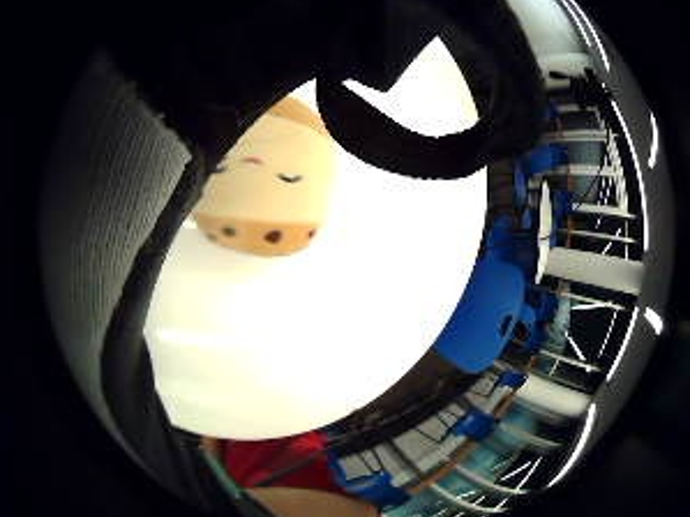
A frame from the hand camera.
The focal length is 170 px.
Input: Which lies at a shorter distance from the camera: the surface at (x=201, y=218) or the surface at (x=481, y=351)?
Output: the surface at (x=201, y=218)
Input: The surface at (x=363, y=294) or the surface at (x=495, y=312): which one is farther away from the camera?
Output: the surface at (x=495, y=312)
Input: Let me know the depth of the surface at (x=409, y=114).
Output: approx. 197 mm
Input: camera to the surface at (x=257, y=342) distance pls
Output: approx. 178 mm
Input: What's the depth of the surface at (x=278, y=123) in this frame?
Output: approx. 81 mm
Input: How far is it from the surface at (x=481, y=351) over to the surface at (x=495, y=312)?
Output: approx. 160 mm
